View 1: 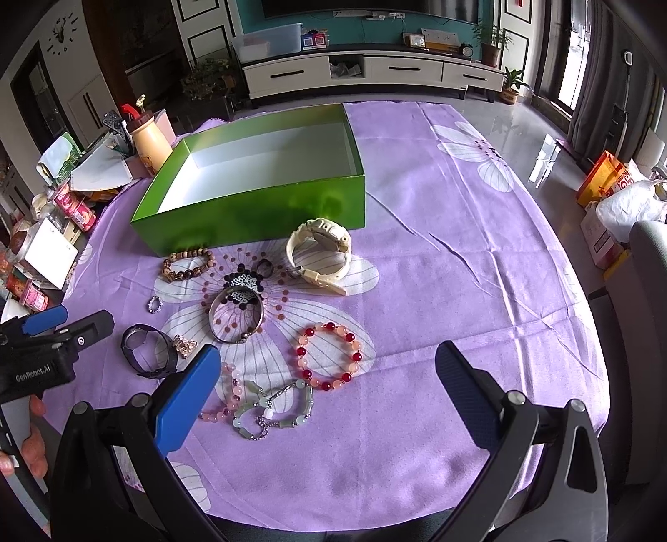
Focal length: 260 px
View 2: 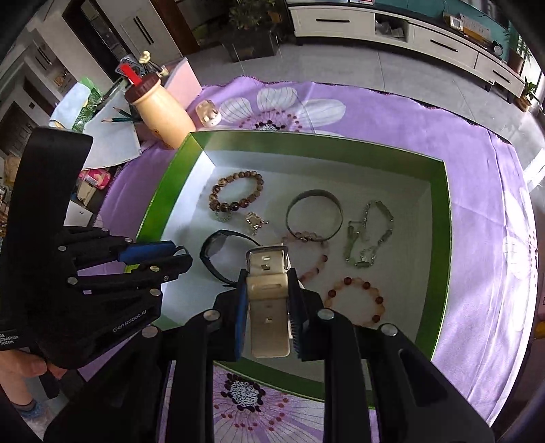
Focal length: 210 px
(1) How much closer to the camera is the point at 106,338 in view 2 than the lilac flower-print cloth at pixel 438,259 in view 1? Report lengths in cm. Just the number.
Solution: 18.7
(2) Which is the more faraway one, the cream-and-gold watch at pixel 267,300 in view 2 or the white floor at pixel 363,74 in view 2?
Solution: white floor
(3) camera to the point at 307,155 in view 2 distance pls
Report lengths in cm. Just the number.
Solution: 20.3
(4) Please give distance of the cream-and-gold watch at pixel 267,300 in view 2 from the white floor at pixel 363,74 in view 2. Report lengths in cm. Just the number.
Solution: 138.1
